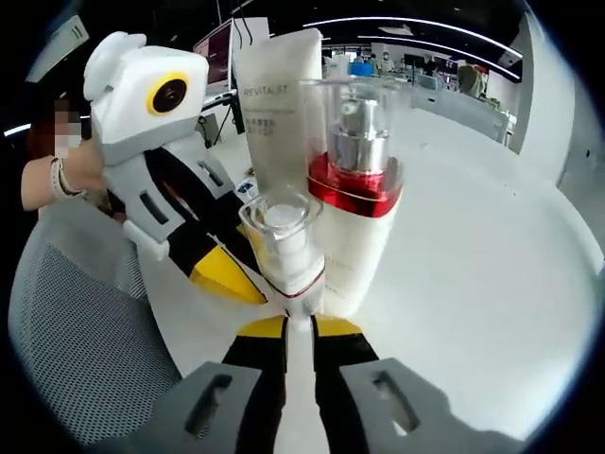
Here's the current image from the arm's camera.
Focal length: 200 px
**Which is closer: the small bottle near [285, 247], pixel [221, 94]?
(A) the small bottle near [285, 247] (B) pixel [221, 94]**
A

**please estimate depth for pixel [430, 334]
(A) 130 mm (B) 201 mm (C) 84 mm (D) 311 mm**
A

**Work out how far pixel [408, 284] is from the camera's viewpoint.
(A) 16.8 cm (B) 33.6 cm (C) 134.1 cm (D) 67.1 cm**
A

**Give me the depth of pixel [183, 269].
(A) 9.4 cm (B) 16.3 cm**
A

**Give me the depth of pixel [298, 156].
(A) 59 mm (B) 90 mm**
B

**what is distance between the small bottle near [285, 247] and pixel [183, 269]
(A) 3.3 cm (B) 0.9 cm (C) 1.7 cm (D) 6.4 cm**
D

